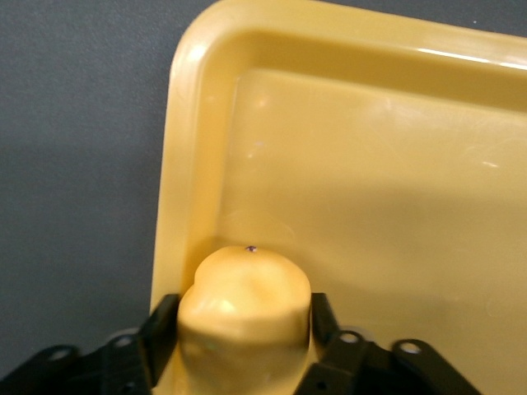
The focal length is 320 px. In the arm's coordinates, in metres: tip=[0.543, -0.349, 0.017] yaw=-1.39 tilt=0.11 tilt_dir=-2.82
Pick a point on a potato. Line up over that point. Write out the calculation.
Potato: at (244, 309)
Going straight down, the gripper lands at: (246, 321)
Gap right in the image ~ 0.002 m
Gap up in the image ~ 0.025 m
Image right, in the arm's axes = (cos(yaw), sin(yaw)) = (cos(-1.39), sin(-1.39)) = (0.180, -0.984)
Image up, in the arm's axes = (-sin(yaw), cos(yaw)) = (0.984, 0.180)
Move = gap right * image right + gap up * image up = 0.002 * (0.180, -0.984) + 0.025 * (0.984, 0.180) = (0.025, 0.003) m
New position = tip + move = (0.543, -0.349) + (0.025, 0.003) = (0.568, -0.346) m
Length of the move = sqrt(0.025**2 + 0.003**2) = 0.025 m
Already lined up (within 0.02 m)? 0.025 >= 0.02, so no
